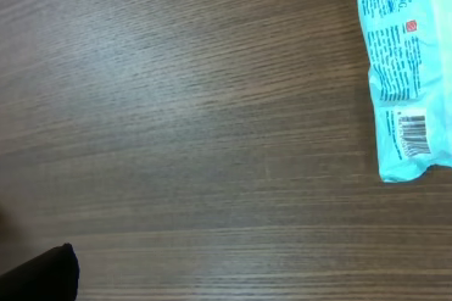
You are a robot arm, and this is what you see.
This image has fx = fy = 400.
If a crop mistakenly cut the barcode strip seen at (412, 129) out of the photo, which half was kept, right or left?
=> left
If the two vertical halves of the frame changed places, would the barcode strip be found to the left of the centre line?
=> yes
